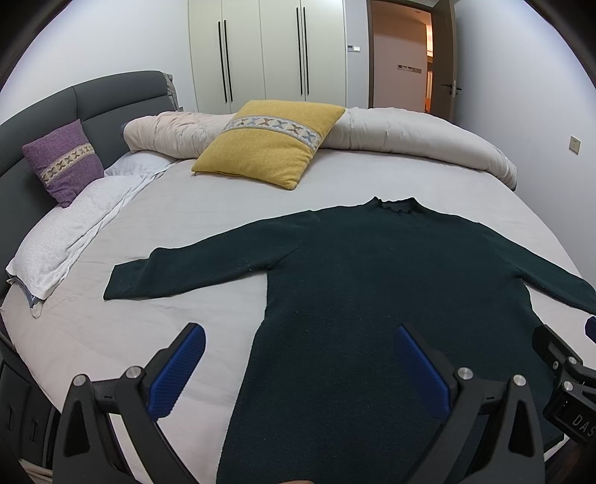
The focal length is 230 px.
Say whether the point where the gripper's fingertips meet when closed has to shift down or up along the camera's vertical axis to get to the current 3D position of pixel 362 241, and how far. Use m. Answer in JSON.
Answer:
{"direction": "up", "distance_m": 0.066}

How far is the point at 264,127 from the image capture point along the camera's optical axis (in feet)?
2.032

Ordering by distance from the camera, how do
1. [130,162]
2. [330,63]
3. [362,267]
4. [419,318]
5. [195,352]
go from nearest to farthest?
[195,352], [419,318], [362,267], [130,162], [330,63]

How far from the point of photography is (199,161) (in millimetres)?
695

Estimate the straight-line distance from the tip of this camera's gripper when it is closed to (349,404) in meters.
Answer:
0.161

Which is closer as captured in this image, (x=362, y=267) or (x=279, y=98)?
(x=362, y=267)

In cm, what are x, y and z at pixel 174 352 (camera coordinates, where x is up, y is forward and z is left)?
(-4.1, 8.3, 5.3)

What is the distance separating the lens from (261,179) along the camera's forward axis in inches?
24.88

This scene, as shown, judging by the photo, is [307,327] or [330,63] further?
[330,63]

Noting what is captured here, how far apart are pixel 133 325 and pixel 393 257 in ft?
1.499

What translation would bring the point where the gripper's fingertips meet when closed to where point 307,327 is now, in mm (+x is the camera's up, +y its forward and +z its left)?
(-57, 160, -14)

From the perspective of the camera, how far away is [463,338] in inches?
9.79

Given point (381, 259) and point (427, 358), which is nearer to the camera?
point (427, 358)

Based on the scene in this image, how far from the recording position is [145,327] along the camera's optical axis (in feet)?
0.961

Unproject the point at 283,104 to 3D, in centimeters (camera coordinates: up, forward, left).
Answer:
(51.8, 64.6, 4.9)

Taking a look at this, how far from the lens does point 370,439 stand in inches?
6.99

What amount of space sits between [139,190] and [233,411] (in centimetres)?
87.5

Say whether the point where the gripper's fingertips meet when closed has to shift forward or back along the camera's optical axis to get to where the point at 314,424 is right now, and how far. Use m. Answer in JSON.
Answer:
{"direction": "forward", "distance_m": 0.066}

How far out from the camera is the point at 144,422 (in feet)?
0.145

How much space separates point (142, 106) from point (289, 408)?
74.77 inches

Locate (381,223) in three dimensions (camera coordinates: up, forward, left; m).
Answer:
(0.069, 0.442, -0.170)

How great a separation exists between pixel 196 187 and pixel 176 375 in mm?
680

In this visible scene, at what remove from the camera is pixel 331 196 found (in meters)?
0.549

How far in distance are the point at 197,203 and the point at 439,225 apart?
60.2cm

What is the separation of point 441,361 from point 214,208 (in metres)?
0.563

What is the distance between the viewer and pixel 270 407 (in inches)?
8.43

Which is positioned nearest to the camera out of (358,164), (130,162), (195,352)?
(195,352)
